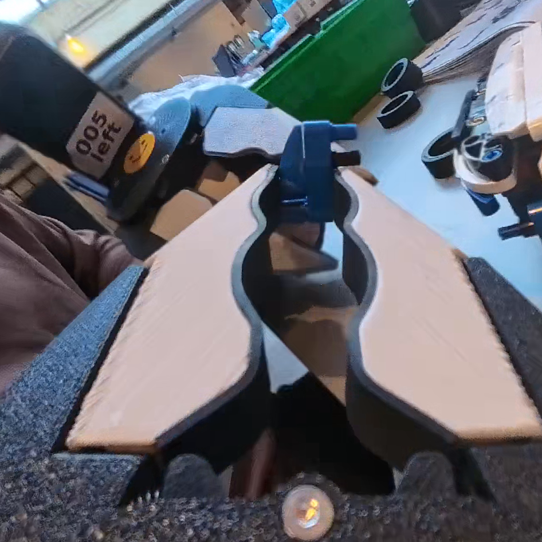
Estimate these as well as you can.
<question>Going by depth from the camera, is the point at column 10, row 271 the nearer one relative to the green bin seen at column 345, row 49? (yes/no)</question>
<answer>Yes</answer>
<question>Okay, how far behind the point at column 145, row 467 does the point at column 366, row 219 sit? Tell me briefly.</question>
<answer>I'd say 1.6 inches.</answer>
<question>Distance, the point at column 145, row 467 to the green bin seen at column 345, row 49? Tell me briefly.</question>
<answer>I'd say 22.1 inches.</answer>
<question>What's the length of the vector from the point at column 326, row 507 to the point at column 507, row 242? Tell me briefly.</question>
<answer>Around 7.2 inches, point to point.</answer>
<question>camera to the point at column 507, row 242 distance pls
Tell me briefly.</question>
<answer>7.9 inches.</answer>
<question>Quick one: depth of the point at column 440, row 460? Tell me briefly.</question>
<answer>I'd say 2.4 inches.</answer>
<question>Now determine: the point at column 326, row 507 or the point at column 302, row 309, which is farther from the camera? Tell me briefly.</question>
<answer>The point at column 302, row 309, by depth.</answer>
